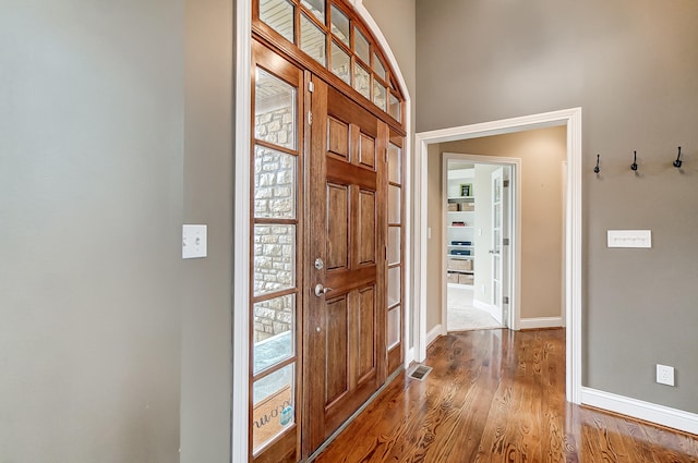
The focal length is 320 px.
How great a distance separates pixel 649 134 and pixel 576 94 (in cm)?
56

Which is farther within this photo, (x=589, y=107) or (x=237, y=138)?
(x=589, y=107)

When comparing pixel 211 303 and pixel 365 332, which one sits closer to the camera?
pixel 211 303

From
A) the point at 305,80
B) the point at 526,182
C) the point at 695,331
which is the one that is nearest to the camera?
the point at 305,80

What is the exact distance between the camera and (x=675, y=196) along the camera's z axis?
210 centimetres

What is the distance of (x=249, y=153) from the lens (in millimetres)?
1366

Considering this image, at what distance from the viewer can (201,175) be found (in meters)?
1.19

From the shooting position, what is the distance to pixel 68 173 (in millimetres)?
763

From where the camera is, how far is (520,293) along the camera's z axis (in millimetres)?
3957

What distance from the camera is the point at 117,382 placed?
2.81 ft

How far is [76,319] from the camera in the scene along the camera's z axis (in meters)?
0.78

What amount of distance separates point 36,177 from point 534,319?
4654 mm

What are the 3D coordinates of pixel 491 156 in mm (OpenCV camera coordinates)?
(1752, -927, 3898)

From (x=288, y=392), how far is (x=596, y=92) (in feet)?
9.63

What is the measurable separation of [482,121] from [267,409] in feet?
8.79

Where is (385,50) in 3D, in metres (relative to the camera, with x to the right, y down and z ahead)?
(0.30, -1.47, 2.57)

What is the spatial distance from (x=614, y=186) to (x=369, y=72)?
197cm

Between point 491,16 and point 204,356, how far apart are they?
331 centimetres

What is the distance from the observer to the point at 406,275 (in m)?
2.90

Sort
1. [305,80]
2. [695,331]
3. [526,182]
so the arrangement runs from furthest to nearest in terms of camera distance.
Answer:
[526,182], [695,331], [305,80]

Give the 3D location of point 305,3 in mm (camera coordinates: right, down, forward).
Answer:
(-242, -1282, 1780)

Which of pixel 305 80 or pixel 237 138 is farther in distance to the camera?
pixel 305 80

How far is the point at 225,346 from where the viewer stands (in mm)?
1290
